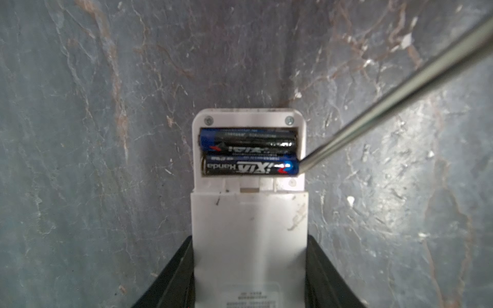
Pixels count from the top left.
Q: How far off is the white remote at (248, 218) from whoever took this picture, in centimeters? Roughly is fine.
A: about 8 cm
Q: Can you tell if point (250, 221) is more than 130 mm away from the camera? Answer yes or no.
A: no
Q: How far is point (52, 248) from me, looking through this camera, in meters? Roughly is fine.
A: about 0.16 m
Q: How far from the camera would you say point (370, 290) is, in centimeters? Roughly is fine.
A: about 9 cm
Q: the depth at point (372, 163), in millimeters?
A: about 84 mm
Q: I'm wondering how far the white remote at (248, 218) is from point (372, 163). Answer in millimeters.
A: about 65 mm
